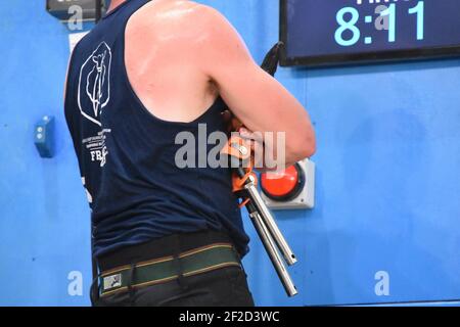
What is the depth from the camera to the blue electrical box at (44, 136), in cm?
510.5
